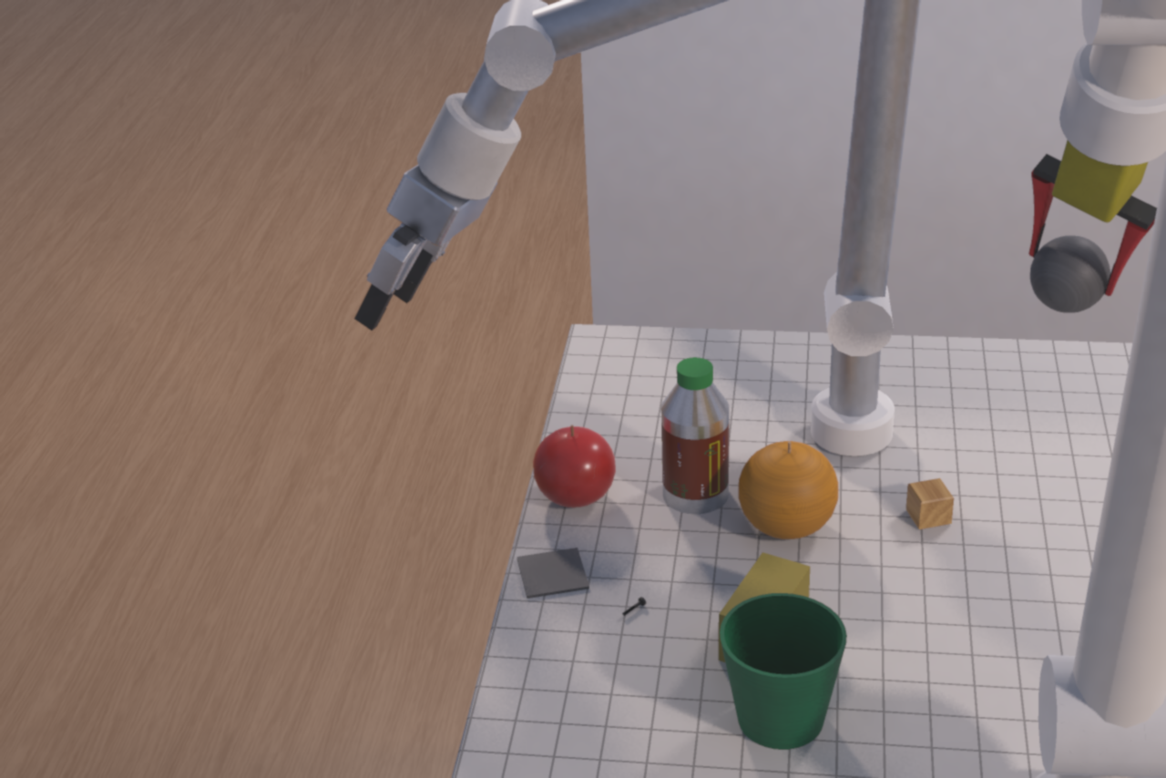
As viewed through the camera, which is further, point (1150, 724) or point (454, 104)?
point (454, 104)

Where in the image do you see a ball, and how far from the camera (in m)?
[1069, 273], 1.238 m

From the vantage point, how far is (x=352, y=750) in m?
2.41

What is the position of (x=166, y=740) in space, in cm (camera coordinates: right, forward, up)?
(-58.8, 244.2, -49.5)

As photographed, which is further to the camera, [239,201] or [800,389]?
[239,201]

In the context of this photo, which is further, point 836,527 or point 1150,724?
point 836,527

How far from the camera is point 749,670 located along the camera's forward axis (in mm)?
1186

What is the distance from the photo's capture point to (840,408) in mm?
1516

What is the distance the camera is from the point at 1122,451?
36.86 inches

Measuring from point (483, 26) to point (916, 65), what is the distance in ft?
9.87

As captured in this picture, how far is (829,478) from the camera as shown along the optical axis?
4.595 ft

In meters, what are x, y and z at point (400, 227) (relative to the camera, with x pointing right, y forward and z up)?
(-0.151, 1.432, 0.134)

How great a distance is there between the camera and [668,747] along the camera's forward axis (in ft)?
4.07

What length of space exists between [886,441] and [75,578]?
165.0cm

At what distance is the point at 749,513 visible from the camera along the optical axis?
1410 millimetres

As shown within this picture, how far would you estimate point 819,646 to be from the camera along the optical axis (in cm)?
124.9

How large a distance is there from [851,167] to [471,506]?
1.57 meters

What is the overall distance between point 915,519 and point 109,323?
2326mm

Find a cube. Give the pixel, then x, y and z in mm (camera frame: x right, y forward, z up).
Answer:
[929, 503], at (285, 1421, -94)
